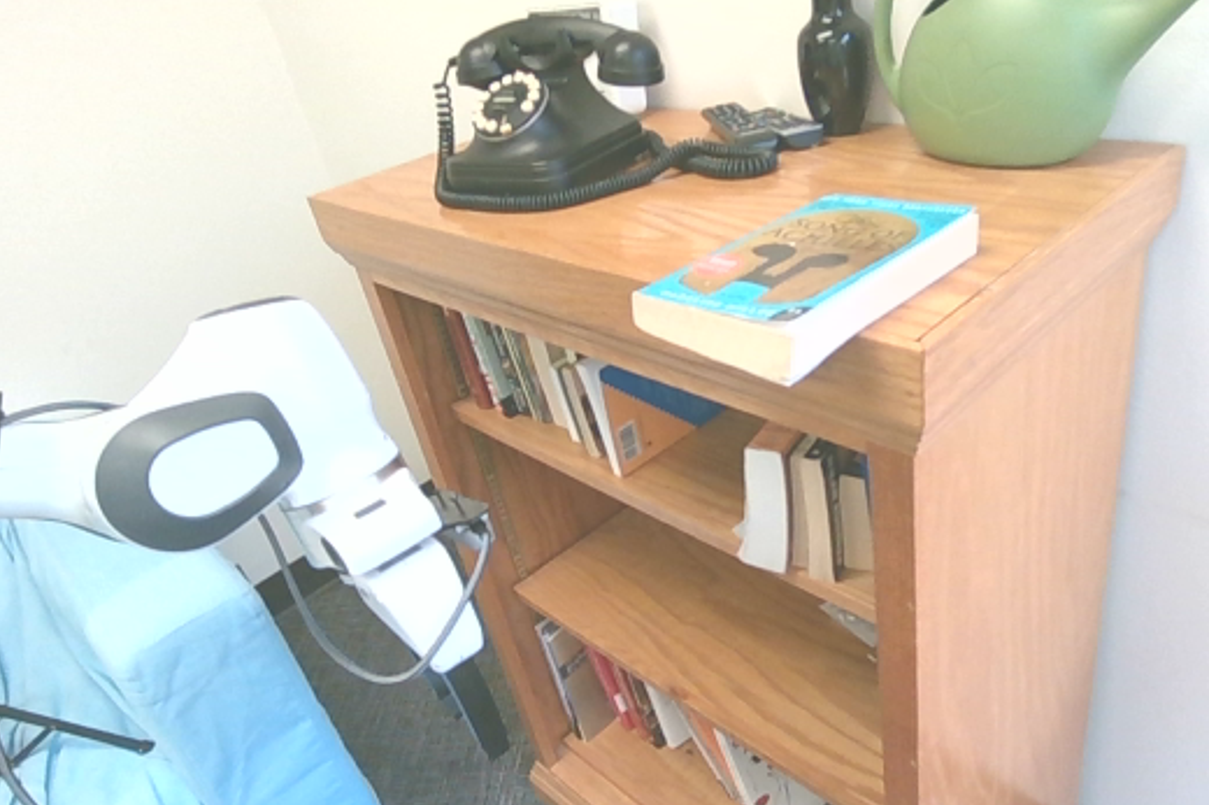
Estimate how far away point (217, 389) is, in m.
0.56
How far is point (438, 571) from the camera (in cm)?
58.7
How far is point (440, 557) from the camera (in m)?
0.59
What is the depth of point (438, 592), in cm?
58.5
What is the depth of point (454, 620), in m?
0.59
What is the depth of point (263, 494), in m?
0.56
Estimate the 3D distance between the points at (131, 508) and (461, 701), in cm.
24.6
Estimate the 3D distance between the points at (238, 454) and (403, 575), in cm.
12.2
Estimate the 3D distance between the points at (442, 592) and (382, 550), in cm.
4.7
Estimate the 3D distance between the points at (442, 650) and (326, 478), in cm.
13.6
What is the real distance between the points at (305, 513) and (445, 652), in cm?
13.3
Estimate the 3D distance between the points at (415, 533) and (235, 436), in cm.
12.0
